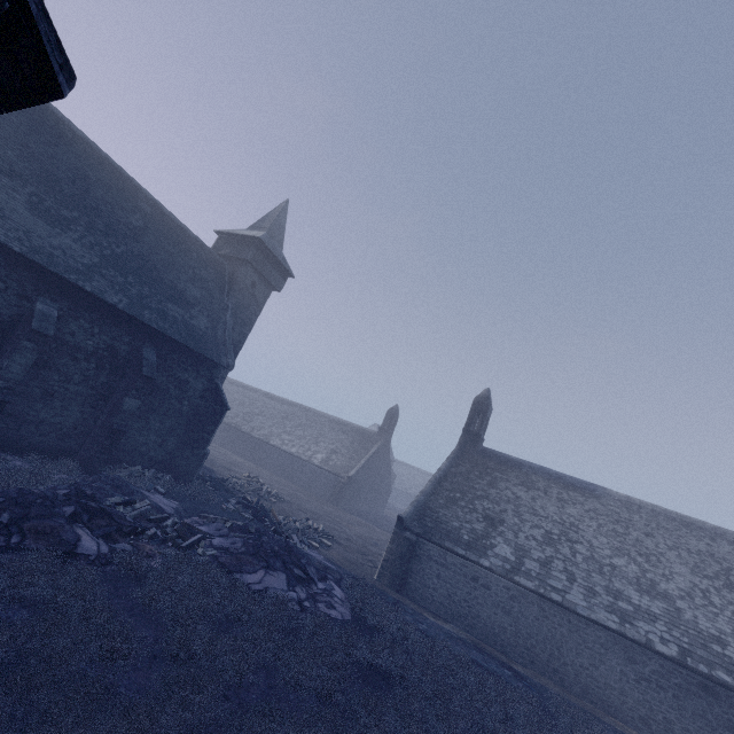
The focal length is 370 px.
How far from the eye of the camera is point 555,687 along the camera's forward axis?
14312 mm

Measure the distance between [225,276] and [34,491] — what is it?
16292 mm

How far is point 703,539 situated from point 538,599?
406 inches

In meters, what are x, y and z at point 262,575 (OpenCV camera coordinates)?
(-3.53, 7.01, 12.35)

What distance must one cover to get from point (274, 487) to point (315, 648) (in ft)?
81.8

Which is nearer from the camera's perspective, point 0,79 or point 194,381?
point 0,79

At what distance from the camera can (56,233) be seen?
14.1 metres

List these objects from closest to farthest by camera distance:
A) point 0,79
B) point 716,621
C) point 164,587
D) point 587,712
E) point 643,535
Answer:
point 0,79 < point 164,587 < point 587,712 < point 716,621 < point 643,535

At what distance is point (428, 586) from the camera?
1761 cm

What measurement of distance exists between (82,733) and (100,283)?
1495cm

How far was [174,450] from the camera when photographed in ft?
65.2

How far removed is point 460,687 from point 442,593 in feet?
24.8

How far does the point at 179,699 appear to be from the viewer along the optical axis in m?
5.90

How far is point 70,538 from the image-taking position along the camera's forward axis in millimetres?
9602

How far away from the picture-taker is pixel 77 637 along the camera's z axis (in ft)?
21.7

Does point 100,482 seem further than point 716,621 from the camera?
No

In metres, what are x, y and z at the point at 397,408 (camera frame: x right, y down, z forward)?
(3.80, 5.24, 45.94)

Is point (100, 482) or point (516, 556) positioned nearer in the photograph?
point (100, 482)

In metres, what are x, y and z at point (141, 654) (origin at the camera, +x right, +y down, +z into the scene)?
(-4.22, 5.38, 6.88)

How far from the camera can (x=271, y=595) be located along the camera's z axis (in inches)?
437

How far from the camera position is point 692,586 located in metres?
16.2

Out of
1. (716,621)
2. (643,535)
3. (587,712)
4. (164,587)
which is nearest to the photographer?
(164,587)

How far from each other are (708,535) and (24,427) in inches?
1257
